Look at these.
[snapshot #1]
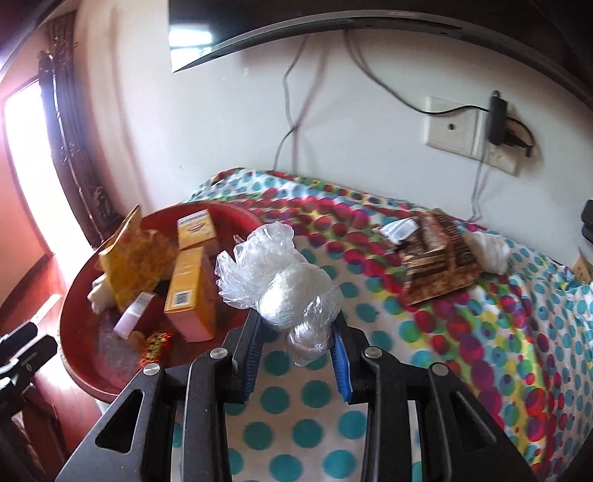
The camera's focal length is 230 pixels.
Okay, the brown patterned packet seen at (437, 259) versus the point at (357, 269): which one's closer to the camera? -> The brown patterned packet seen at (437, 259)
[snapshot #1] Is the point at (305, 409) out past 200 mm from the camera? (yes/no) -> No
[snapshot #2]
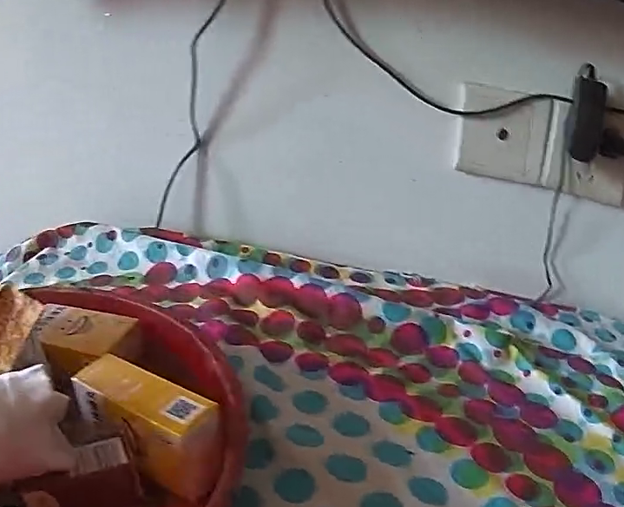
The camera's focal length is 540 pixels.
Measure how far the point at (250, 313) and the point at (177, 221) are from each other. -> 197 mm
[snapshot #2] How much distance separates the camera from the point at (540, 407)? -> 362 mm
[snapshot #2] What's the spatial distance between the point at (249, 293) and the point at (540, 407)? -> 262 mm
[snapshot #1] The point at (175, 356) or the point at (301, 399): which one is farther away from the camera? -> The point at (175, 356)
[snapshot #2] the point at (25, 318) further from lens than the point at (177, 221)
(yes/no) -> No
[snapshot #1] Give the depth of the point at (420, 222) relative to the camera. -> 241 mm
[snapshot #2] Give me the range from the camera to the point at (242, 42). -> 505 mm
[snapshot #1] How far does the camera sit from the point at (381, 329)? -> 201 mm
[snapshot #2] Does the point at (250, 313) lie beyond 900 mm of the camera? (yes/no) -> No
